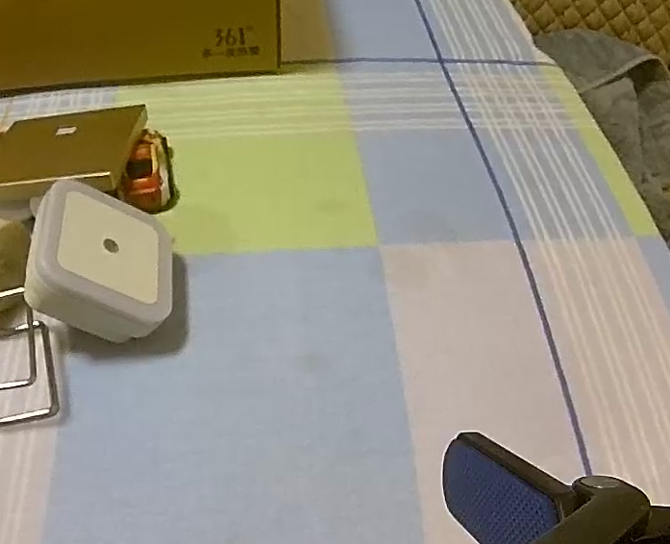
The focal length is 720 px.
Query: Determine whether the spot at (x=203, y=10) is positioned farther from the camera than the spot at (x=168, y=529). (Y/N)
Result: Y
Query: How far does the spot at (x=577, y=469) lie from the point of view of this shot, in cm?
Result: 27.9
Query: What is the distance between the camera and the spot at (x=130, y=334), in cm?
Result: 29.4
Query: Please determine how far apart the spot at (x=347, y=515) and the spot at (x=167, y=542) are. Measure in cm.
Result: 6.9
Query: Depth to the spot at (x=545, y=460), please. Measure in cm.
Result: 28.1
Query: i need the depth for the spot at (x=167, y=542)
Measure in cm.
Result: 25.1
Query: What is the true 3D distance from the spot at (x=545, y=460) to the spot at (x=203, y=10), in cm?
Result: 31.8
